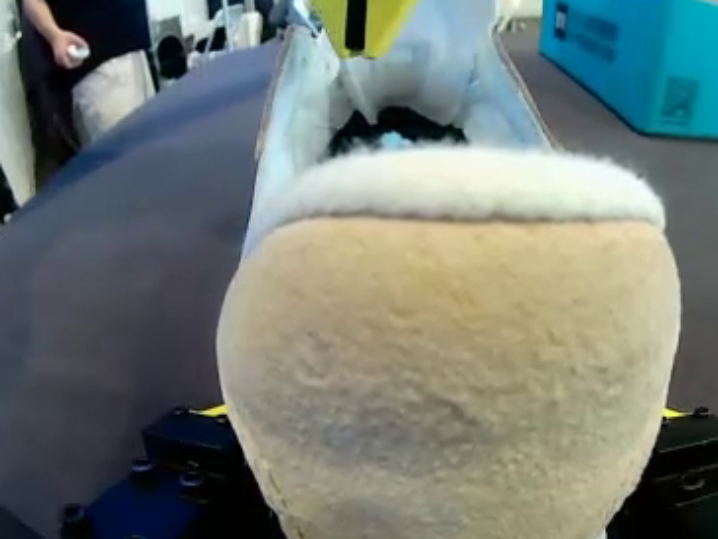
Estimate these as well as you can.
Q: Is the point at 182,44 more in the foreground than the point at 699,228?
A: no
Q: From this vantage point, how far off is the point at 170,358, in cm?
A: 17.7 centimetres
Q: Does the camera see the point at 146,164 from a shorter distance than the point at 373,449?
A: no
